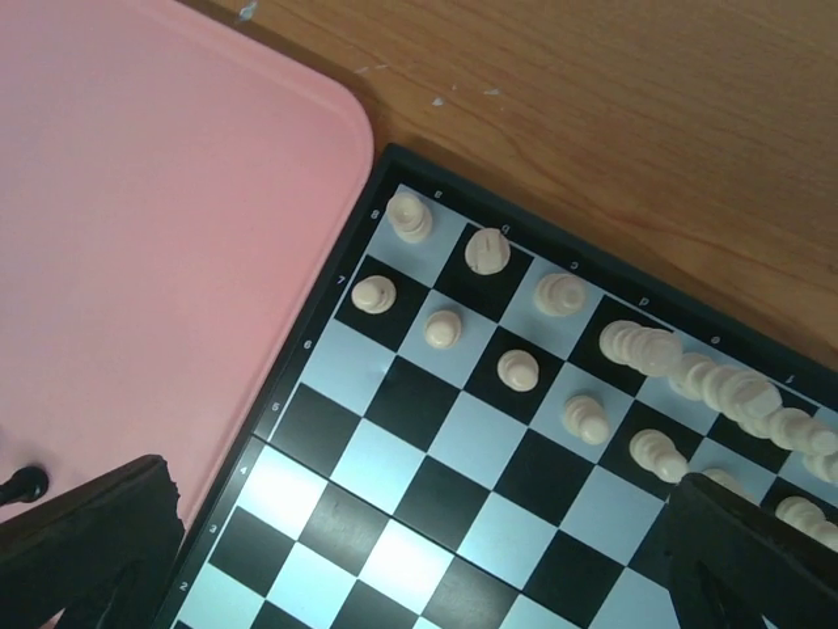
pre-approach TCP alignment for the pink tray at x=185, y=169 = left: 116 millimetres, then up: 28 millimetres
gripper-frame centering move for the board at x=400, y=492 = left: 11 millimetres, then down: 94 millimetres
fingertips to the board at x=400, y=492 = 134 millimetres
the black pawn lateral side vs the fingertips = left
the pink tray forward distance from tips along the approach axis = 174 millimetres
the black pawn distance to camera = 249 millimetres
